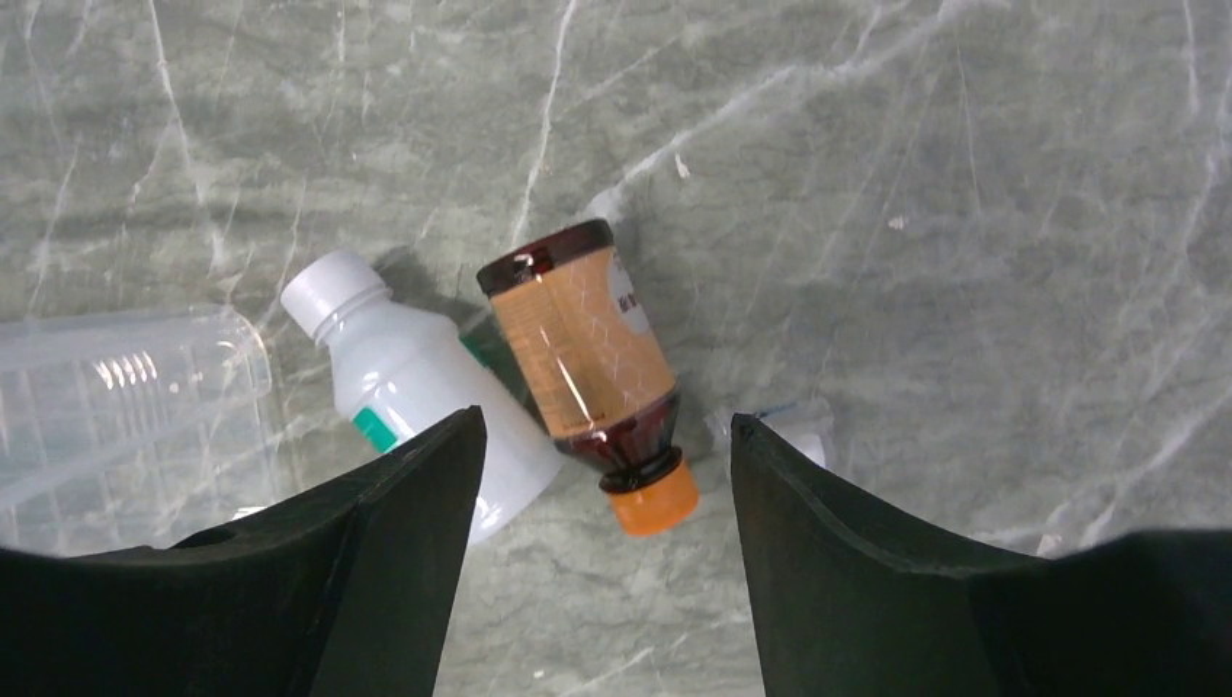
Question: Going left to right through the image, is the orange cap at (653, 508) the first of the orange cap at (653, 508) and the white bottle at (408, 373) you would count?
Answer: no

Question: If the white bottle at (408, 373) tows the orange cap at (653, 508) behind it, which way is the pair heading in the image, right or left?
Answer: left

